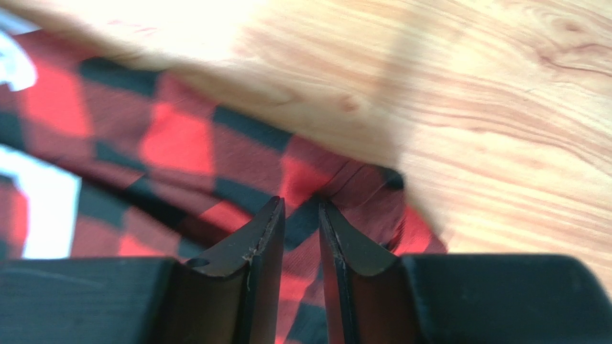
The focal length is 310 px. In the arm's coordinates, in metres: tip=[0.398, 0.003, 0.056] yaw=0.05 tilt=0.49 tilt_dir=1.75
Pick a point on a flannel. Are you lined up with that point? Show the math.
Flannel: pixel (175, 166)
Going straight down, the gripper lands at: (303, 190)
Offset right in the picture ≈ -0.073 m
Offset up in the picture ≈ 0.011 m
Picture right, in the arm's axes = (cos(yaw), sin(yaw)) = (cos(0.05), sin(0.05)) = (0.999, 0.050)
Picture up, in the arm's axes = (-sin(yaw), cos(yaw)) = (-0.050, 0.999)
Move = offset right × picture right + offset up × picture up = -0.073 × (0.999, 0.050) + 0.011 × (-0.050, 0.999) = (-0.073, 0.007) m
New position = tip + move = (0.398, 0.003) + (-0.073, 0.007) = (0.325, 0.010) m
Length of the move = √((-0.073)² + 0.007²) = 0.073 m
Lined up (within 0.02 m)? 0.073 ≥ 0.02, so no
